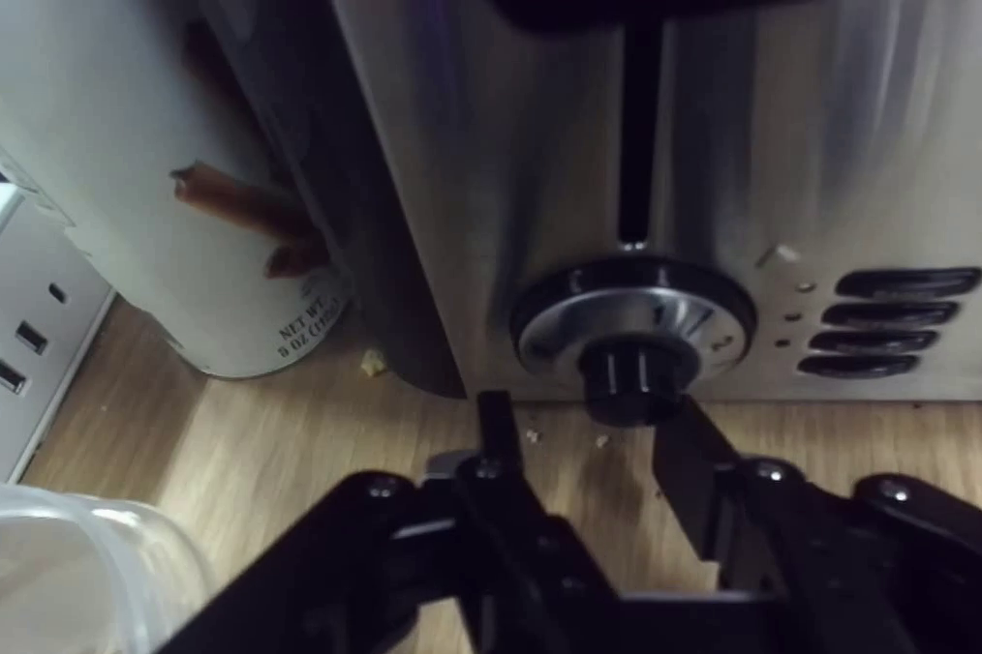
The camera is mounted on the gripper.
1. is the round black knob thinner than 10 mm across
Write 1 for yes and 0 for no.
0
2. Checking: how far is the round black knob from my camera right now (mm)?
Around 142 mm
